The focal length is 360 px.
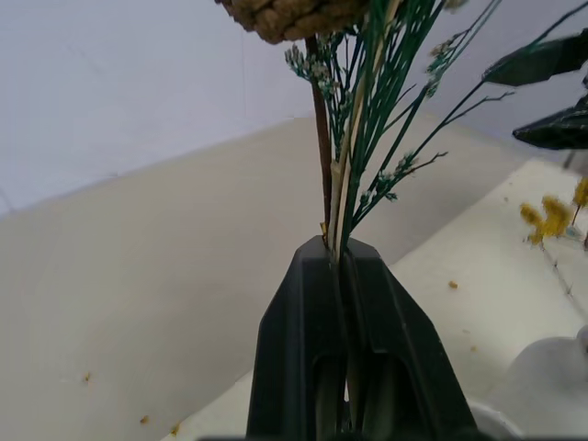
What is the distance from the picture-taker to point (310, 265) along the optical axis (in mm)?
77

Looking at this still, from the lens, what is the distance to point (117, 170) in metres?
0.58

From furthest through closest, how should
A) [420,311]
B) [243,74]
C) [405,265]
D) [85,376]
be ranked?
1. [243,74]
2. [405,265]
3. [85,376]
4. [420,311]

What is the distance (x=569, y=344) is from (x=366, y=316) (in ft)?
0.78

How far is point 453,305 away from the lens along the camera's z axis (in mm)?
399

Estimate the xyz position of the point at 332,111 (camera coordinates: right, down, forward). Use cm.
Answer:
(0.9, -2.6, 8.6)

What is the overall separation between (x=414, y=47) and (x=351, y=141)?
0.083ft

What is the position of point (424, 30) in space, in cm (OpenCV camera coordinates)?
(2.8, -4.2, 7.8)

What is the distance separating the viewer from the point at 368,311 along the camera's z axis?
0.222 feet

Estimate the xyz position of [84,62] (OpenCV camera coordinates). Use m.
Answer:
(-0.277, -0.211, 0.471)

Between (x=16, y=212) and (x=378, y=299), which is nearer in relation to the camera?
(x=378, y=299)

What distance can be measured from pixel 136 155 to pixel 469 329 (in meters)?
0.53

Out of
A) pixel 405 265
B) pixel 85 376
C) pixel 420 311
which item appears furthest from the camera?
pixel 405 265

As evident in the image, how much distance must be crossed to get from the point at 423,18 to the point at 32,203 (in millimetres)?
602

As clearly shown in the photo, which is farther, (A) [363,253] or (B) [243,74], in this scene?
(B) [243,74]

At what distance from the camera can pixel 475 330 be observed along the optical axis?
0.37 m

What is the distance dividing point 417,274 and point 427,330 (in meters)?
0.39

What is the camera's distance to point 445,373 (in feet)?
0.20

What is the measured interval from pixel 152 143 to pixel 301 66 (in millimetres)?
564

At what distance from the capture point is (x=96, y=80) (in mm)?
490

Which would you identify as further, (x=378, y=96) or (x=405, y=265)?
(x=405, y=265)

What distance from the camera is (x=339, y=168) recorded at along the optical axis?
0.08m

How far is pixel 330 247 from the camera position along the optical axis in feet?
0.28
